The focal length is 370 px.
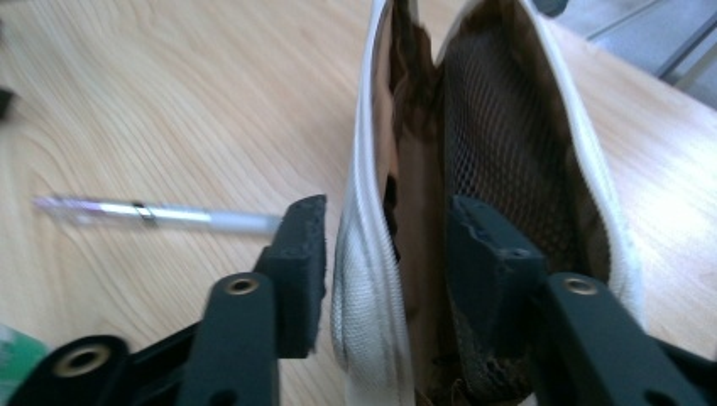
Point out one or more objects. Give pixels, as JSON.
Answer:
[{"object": "clear pen", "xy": [159, 212]}]

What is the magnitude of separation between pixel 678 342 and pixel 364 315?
20.6 centimetres

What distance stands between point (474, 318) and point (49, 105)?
30.0cm

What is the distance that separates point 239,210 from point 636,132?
31.2 cm

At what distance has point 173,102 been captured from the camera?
0.260 meters

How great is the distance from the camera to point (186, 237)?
0.655ft

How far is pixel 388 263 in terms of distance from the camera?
3.48 inches

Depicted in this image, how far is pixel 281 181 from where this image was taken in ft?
0.750

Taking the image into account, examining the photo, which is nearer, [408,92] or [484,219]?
[484,219]

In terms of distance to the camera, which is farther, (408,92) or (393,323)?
(408,92)

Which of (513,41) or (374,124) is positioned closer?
(374,124)

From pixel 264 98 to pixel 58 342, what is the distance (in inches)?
7.40

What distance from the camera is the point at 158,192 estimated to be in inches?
8.48

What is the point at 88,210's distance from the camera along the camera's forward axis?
0.196 meters

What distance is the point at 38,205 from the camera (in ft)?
0.657

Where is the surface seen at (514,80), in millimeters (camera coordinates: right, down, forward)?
(67, -52, 156)

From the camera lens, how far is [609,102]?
31.6cm

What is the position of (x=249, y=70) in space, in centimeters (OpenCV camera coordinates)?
(-8.5, -10.5, 29.0)
